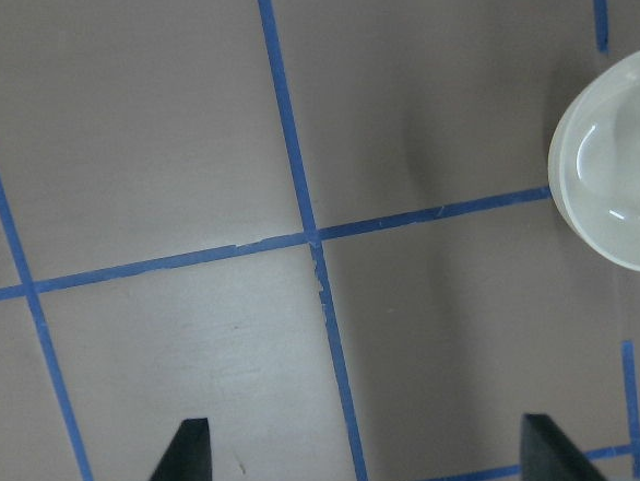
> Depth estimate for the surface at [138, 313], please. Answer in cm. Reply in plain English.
Approximately 42.2 centimeters.
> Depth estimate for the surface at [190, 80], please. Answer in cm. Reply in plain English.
Approximately 38.9 centimeters.
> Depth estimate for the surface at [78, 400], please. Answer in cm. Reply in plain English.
Approximately 43.7 centimeters.
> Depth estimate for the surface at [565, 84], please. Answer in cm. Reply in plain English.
Approximately 38.6 centimeters.
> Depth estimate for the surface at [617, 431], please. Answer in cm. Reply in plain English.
Approximately 43.5 centimeters.
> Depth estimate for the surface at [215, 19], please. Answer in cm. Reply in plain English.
Approximately 38.1 centimeters.
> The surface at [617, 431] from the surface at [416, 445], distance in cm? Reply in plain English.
I get 17.4 centimeters.
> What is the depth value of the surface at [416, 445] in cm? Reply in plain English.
The camera is 44.0 centimeters from the surface at [416, 445].
